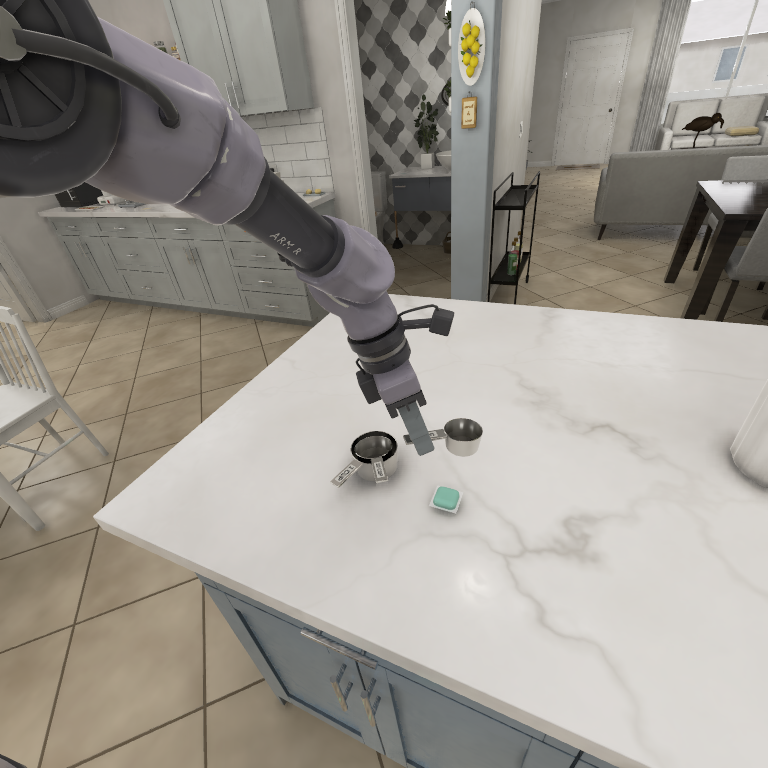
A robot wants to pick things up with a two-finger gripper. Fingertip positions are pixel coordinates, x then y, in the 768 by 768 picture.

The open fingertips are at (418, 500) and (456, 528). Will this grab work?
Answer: No

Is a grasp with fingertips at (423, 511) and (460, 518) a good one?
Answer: No

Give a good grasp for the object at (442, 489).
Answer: [[426, 498], [465, 508]]

